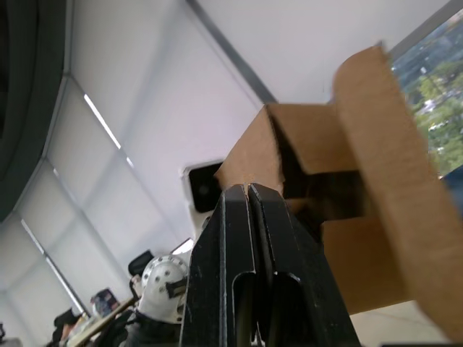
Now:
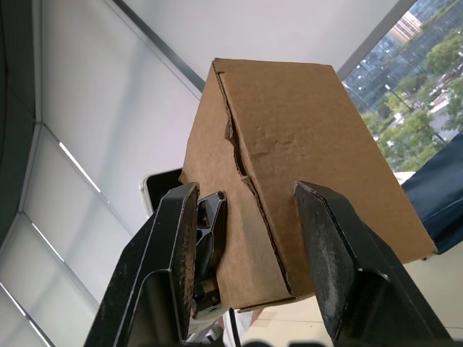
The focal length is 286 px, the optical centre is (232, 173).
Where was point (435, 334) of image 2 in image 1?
on the gripper
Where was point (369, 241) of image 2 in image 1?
on the gripper
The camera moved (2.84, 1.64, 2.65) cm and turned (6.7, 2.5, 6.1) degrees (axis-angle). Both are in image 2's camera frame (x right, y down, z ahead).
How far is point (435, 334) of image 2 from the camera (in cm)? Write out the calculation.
In image 1: it moves with the camera, so can't triangulate
Depth ≈ 5.3 cm
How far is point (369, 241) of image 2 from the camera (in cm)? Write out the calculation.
In image 1: it moves with the camera, so can't triangulate
Depth ≈ 6.5 cm
